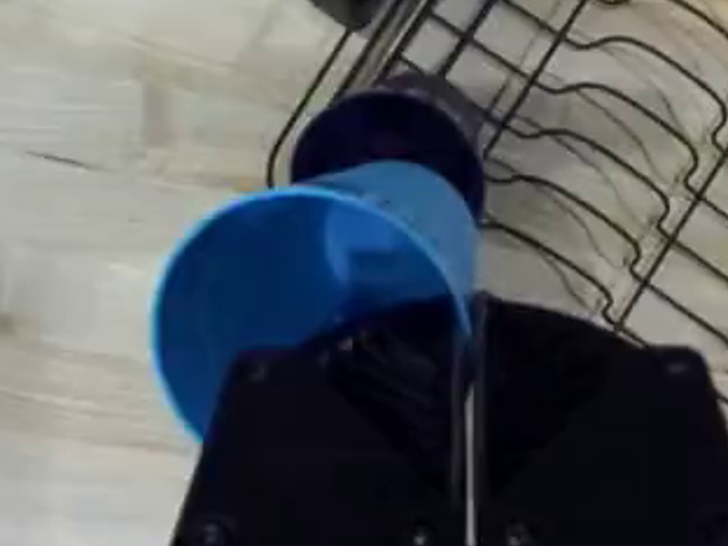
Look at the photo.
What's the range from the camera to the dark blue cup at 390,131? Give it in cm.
Roughly 32.2 centimeters.
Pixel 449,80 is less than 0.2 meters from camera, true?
no
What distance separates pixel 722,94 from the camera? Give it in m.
Somewhere near 0.448 meters.
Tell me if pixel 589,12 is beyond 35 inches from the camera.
no
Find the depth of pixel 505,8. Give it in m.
Approximately 0.437 meters.
